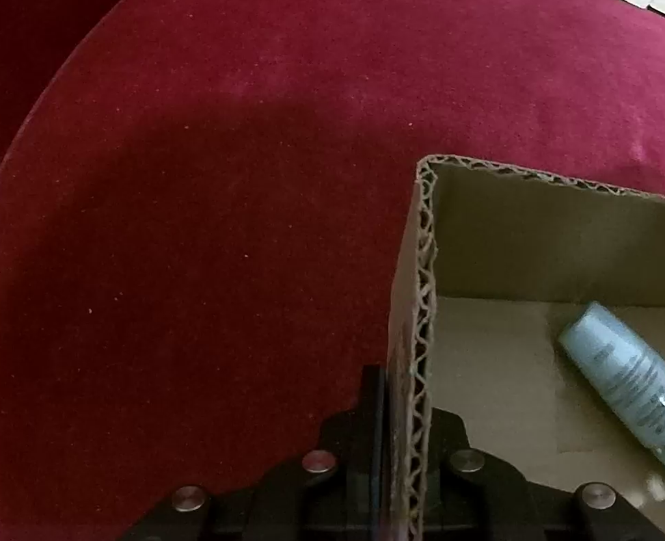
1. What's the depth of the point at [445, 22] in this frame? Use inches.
8.1 inches
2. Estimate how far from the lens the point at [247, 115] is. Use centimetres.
17.7 centimetres
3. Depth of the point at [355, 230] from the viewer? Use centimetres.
15.1 centimetres
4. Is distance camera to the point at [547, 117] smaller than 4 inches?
no
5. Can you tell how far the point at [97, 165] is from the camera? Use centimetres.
16.9 centimetres
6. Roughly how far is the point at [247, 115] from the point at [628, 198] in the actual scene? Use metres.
0.154 metres
